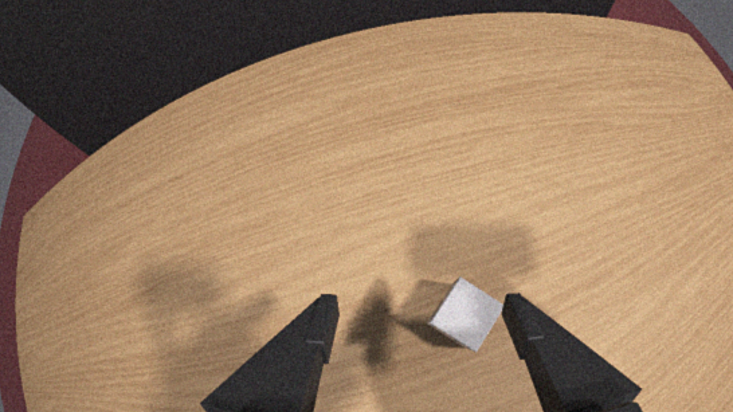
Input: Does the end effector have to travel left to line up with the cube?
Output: no
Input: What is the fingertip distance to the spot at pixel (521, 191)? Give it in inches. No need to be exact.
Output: 6 inches
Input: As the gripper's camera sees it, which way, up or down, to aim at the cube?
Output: down
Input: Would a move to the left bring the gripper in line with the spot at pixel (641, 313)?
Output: no
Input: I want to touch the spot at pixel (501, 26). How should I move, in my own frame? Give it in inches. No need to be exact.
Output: right: 4 inches, up: 7 inches and forward: 10 inches
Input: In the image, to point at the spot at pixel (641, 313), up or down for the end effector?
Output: down
